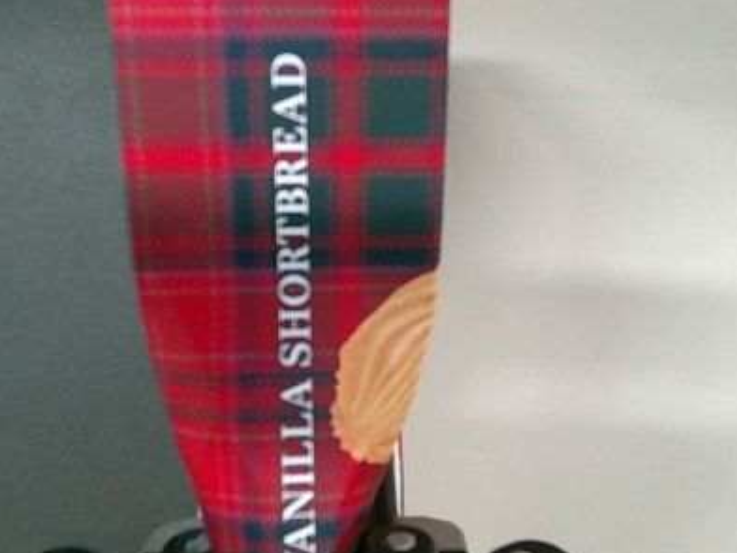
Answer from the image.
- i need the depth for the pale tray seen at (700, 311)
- ~275 mm.
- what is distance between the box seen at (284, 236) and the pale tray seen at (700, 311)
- ~232 mm.
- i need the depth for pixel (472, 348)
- ~273 mm.
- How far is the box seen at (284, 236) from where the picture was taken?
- ~87 mm.
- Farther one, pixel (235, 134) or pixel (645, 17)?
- Pixel (645, 17).
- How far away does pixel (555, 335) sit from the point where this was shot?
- ~274 mm.
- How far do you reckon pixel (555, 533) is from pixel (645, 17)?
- ~196 mm.
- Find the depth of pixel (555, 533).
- ~286 mm.
